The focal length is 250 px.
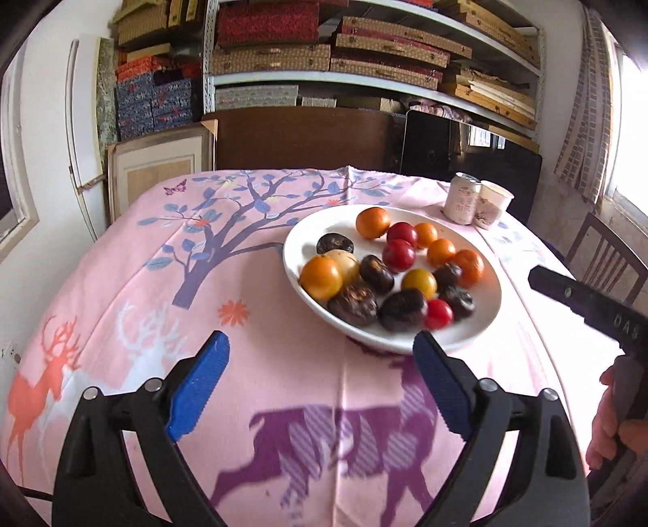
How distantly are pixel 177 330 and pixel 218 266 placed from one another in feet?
0.325

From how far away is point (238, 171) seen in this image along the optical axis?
0.547 meters

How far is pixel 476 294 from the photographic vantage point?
251 millimetres

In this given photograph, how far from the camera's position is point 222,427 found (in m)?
0.143

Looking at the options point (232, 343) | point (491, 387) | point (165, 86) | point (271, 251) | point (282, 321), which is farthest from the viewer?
point (165, 86)

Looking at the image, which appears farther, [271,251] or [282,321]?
[271,251]

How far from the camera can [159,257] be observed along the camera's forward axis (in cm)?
28.5

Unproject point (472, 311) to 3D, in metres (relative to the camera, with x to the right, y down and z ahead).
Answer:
(0.152, 0.044, 0.215)

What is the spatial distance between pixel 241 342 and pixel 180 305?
0.085m

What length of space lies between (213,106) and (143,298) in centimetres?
110.7

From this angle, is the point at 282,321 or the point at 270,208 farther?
the point at 270,208

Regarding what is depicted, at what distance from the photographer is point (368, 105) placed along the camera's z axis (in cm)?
101.5

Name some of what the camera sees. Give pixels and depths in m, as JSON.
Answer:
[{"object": "pink cloth", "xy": [283, 405], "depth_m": 0.164}]

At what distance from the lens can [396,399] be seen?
0.170m

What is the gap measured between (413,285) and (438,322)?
0.142 ft

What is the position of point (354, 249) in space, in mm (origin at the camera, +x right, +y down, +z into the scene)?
(39, -21, 288)

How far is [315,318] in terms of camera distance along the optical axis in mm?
231

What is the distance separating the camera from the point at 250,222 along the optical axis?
1.179 ft
